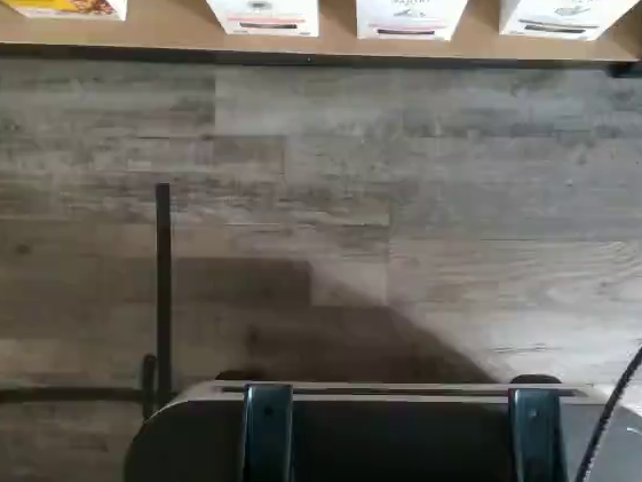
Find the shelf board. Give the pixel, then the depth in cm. (163,21), 90 cm
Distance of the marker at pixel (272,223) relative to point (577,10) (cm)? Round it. no marker visible
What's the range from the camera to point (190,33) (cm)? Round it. 90
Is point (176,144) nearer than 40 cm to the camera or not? no
